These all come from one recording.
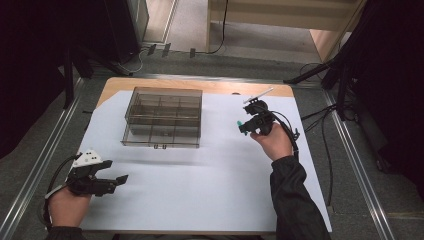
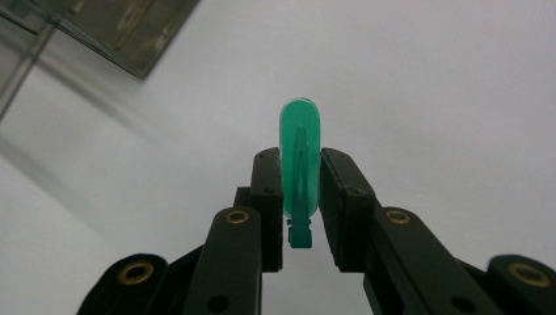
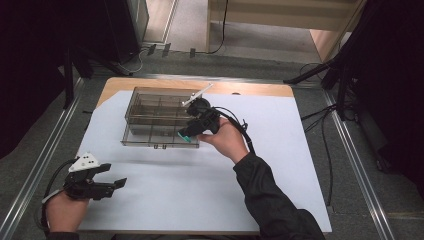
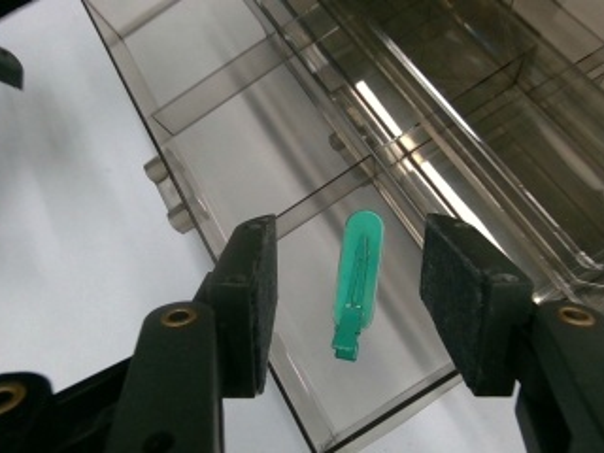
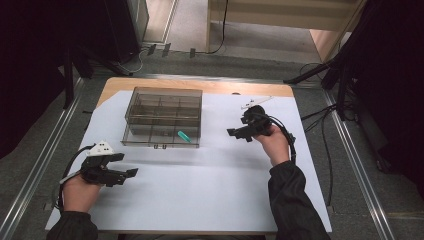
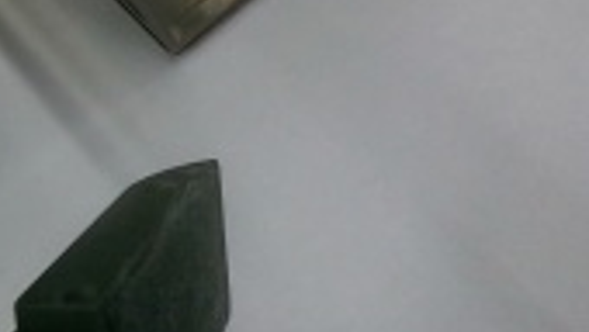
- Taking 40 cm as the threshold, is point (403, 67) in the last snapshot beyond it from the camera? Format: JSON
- {"estimate": false}
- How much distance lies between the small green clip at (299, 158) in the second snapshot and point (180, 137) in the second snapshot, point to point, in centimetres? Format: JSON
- {"estimate_cm": 12.4}
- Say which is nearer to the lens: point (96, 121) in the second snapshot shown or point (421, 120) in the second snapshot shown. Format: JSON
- {"estimate": "point (421, 120) in the second snapshot shown"}
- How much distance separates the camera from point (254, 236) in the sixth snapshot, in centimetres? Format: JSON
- {"estimate_cm": 18.8}
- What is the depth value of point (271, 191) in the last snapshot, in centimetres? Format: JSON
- {"estimate_cm": 19.2}
